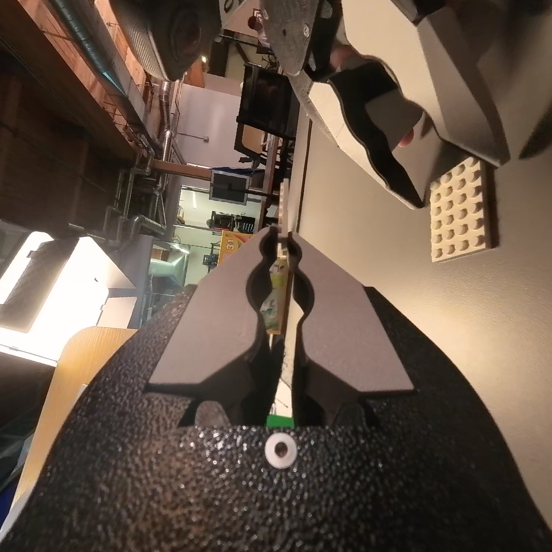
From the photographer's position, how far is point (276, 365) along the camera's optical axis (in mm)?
325

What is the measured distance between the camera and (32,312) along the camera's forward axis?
42.9 centimetres

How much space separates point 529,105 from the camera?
107 millimetres

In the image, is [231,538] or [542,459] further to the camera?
[542,459]

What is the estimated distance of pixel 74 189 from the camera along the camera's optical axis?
368.2 cm

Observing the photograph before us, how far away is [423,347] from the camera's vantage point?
75mm

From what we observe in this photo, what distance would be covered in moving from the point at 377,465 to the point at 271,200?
8.056 feet

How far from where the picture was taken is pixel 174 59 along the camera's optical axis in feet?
0.439

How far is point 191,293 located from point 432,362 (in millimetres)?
74

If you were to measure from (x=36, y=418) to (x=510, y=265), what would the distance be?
4.428 metres

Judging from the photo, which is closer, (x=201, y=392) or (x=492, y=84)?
(x=201, y=392)

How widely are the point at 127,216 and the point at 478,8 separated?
542.7cm

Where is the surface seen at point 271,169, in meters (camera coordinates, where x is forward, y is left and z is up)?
(2.330, 0.043, 0.942)

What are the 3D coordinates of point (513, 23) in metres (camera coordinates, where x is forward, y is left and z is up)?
(0.117, -0.108, 0.116)

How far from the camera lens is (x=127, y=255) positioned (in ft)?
15.988

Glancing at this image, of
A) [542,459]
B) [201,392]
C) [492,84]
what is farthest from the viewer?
[492,84]

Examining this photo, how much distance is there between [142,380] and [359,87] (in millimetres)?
182

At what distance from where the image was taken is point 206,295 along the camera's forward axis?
0.092 metres

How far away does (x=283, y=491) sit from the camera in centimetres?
4.7

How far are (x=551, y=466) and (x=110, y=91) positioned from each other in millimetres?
4728

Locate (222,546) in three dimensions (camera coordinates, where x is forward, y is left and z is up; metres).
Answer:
(0.042, 0.008, -0.039)

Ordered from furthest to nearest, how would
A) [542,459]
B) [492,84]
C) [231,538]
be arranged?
[492,84] > [542,459] > [231,538]

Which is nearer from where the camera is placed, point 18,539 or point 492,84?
point 18,539
